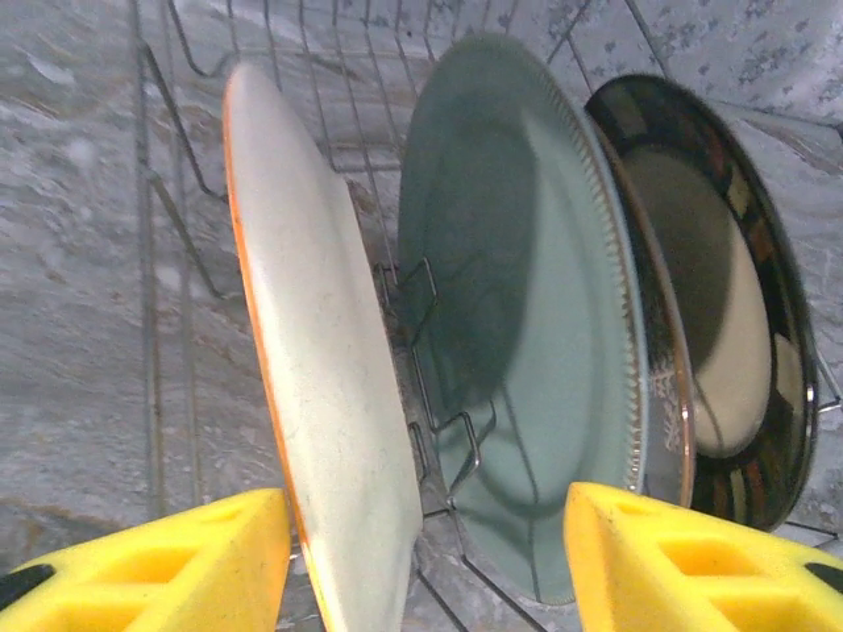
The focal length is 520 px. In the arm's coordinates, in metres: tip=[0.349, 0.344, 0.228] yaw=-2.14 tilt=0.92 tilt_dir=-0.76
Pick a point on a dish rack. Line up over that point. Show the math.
Dish rack: pixel (314, 36)
Where the gripper would land: (402, 522)
Offset right in the picture ~ -0.044 m
Offset up in the picture ~ 0.392 m
Picture right, in the arm's axes = (cos(yaw), sin(yaw)) = (cos(-2.14), sin(-2.14)) = (-0.539, -0.842)
Picture up, in the arm's axes = (-sin(yaw), cos(yaw)) = (0.842, -0.539)
Move = offset right * picture right + offset up * picture up = -0.044 * (-0.539, -0.842) + 0.392 * (0.842, -0.539) = (0.354, -0.174) m
Target = tip + move = (0.349, 0.344) + (0.354, -0.174) = (0.703, 0.170) m
Length of the move = sqrt(0.354**2 + (-0.174)**2) = 0.394 m
Lined up before the move (within 0.02 m)? 0.394 >= 0.02, so no
